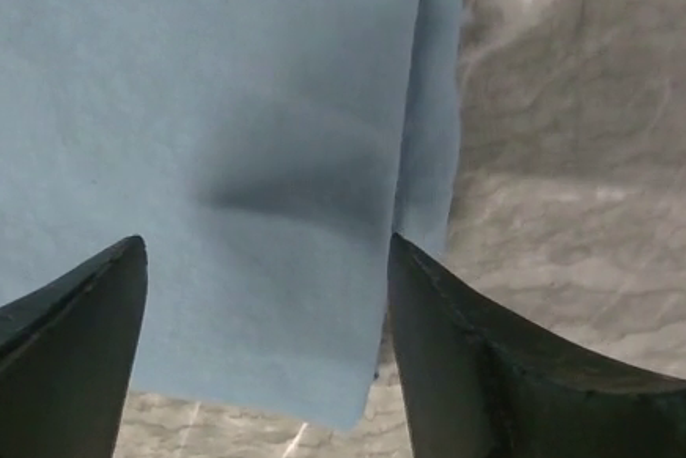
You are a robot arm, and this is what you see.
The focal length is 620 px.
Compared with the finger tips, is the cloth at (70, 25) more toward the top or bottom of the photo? The cloth at (70, 25) is nearer the top of the photo than the finger tips.
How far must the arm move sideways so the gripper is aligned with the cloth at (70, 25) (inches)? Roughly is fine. Probably 2 in to the left.
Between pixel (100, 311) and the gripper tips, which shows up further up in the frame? In the frame, the gripper tips appear further up.
